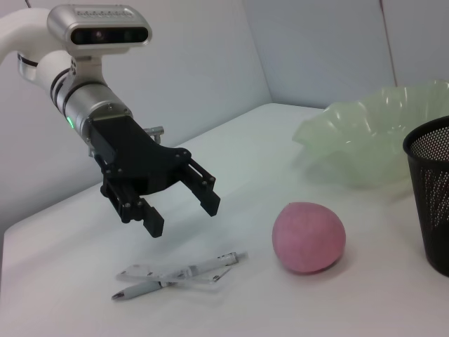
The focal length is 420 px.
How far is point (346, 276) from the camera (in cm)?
37.0
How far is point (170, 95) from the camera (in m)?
0.88
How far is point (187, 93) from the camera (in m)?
0.90
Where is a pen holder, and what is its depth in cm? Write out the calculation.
Location: (426, 144)
Edge pixels: (426, 123), (426, 254)
Span in pixels = 254 - 123 = 131 px
Real span ~ 10.6 cm
Distance from the camera = focal length * real span / span in pixels = 420 * 10.6 / 131 = 34.0 cm
